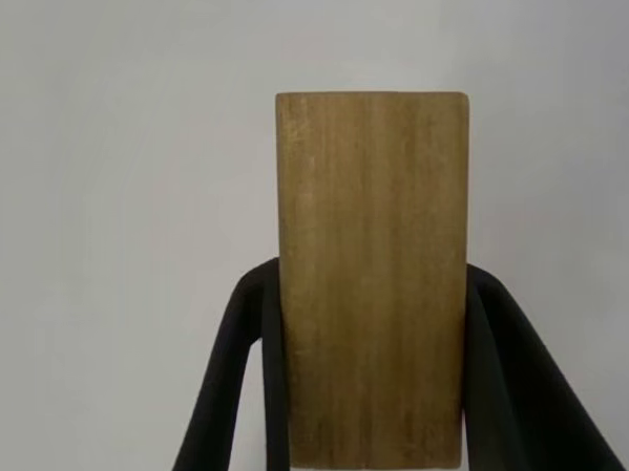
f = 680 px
| true length of the wooden block located at (372, 147) | 0.06 meters |
| the wooden block located at (372, 147) depth (from camera) | 0.10 meters |
| the wooden block located at (372, 147) width estimate | 0.03 meters |
